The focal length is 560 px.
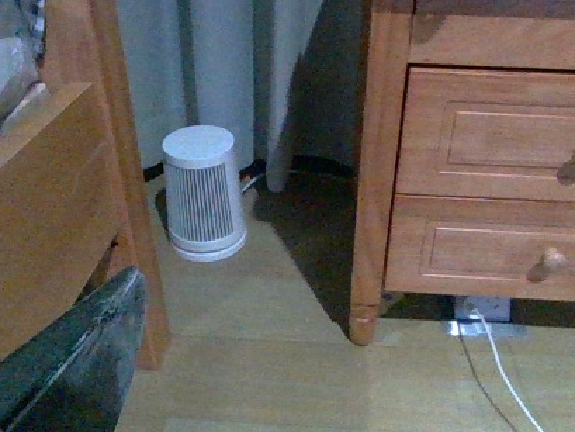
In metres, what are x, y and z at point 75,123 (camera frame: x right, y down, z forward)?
(-0.179, -0.079, 0.477)

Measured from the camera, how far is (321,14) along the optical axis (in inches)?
35.58

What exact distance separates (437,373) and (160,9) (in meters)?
0.71

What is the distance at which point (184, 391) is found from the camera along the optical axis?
73.7cm

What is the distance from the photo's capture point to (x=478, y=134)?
56.4cm

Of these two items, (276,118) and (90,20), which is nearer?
(90,20)

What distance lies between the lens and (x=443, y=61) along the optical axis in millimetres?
526

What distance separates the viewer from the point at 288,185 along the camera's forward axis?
1114 mm

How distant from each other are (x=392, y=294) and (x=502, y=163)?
0.33 m

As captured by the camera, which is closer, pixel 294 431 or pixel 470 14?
pixel 470 14

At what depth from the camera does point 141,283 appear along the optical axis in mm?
103

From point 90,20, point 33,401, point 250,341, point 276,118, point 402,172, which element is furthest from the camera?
point 276,118

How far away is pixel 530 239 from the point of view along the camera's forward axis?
63.7cm

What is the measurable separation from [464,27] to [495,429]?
0.47 m

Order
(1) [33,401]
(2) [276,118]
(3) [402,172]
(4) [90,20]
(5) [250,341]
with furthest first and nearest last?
(2) [276,118]
(5) [250,341]
(3) [402,172]
(4) [90,20]
(1) [33,401]

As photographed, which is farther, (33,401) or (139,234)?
(139,234)

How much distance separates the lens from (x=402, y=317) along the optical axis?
2.680ft

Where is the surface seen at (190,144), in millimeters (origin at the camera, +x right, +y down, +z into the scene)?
(-149, -112, 870)

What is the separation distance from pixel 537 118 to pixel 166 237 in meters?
0.66

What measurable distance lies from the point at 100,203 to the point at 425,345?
475 mm

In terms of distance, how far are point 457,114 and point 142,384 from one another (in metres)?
0.52

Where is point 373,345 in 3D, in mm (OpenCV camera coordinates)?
(119, 177, 780)

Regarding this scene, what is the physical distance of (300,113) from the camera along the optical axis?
102.1 cm
